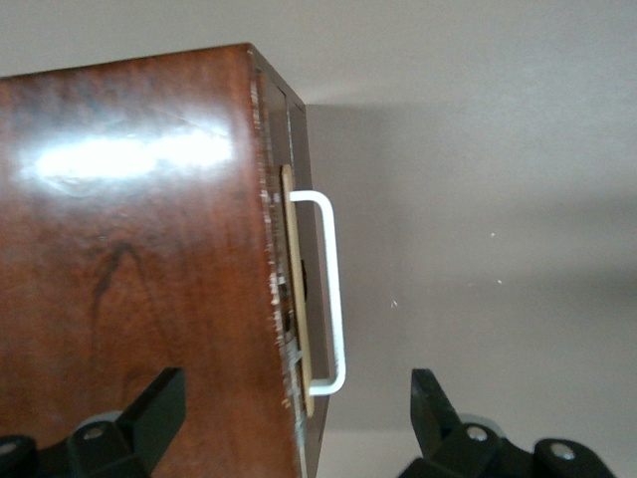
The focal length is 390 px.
[INFO] the handle at 319,385 offset from gripper (L/R) (m): 0.009 right
[INFO] tool tip to the handle at 319,385 along axis (m): 0.133
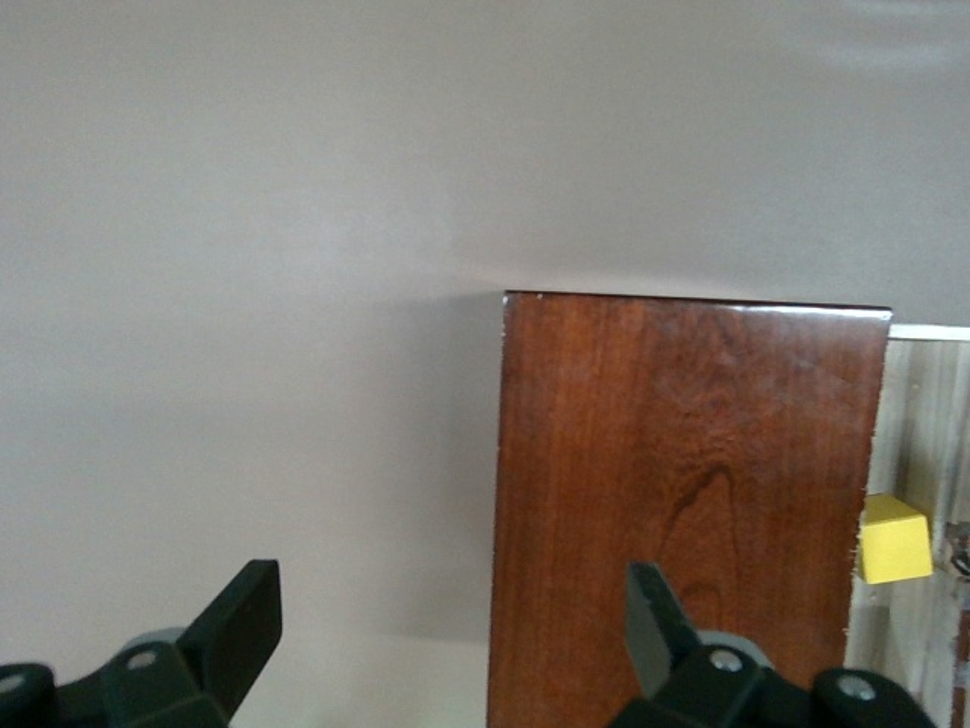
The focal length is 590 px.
[INFO] the yellow block at 894,527 offset from gripper (L/R) (m): 0.317 right
[INFO] tool tip to the yellow block at 894,527 along axis (m): 0.271
